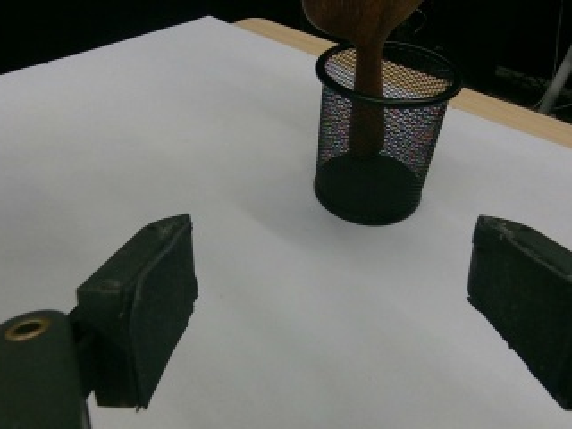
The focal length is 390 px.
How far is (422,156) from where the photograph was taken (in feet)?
0.806

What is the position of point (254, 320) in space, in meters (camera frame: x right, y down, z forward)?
(-0.018, 0.060, 0.221)

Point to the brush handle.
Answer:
(367, 90)

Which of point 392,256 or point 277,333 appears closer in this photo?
point 277,333

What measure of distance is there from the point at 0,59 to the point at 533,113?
2.710 feet

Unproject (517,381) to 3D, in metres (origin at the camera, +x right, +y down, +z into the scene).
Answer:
(0.119, 0.086, 0.195)

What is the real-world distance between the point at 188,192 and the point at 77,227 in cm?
8.0

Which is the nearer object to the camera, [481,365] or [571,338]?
[571,338]

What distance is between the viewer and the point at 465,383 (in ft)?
0.638

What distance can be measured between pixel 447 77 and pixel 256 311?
187 mm

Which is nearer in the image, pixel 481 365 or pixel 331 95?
pixel 481 365

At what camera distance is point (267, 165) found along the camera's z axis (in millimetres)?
324

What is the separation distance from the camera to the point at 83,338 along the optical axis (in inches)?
2.58

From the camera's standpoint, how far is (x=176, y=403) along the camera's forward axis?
0.189 metres

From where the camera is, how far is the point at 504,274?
0.266ft

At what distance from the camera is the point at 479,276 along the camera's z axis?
91mm

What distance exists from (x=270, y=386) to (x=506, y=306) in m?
0.142

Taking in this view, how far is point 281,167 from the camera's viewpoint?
1.059ft
